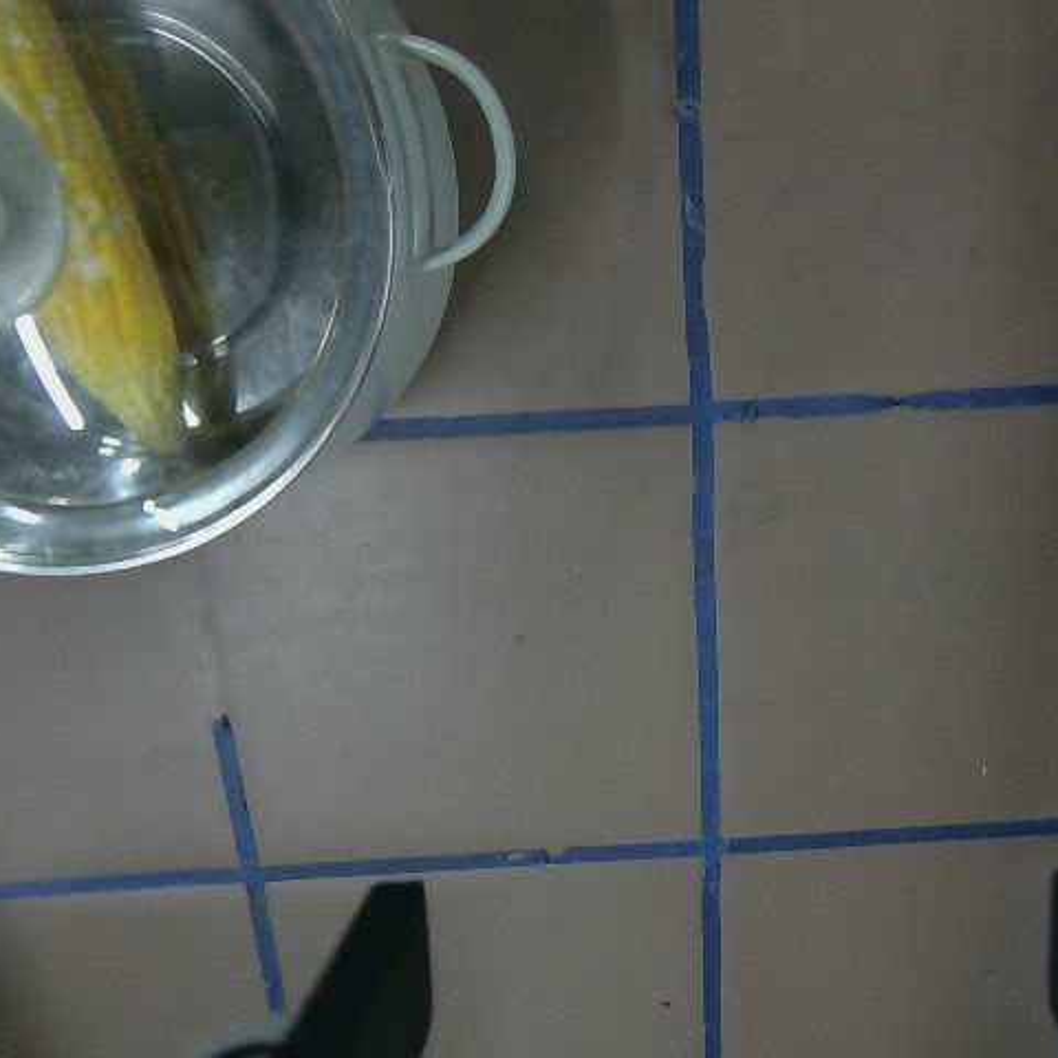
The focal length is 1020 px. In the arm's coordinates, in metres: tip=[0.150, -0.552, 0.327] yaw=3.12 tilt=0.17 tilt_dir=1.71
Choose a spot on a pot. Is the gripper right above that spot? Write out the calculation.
Pot: pixel (278, 142)
Going straight down, the gripper lands at: (664, 474)
Offset right in the image ≈ -0.146 m
Offset up in the image ≈ 0.144 m
Image right, in the arm's axes = (cos(yaw), sin(yaw)) = (cos(3.12), sin(3.12)) = (-1.000, 0.022)
Image up, in the arm's axes = (-sin(yaw), cos(yaw)) = (-0.022, -1.000)
Move = offset right × image right + offset up × image up = -0.146 × (-1.000, 0.022) + 0.144 × (-0.022, -1.000) = (0.143, -0.147) m
Target = tip + move = (0.150, -0.552) + (0.143, -0.147) = (0.293, -0.699) m
Distance to move = √(0.143² + (-0.147)²) = 0.205 m
Lined up (within 0.02 m)? 0.205 ≥ 0.02, so no
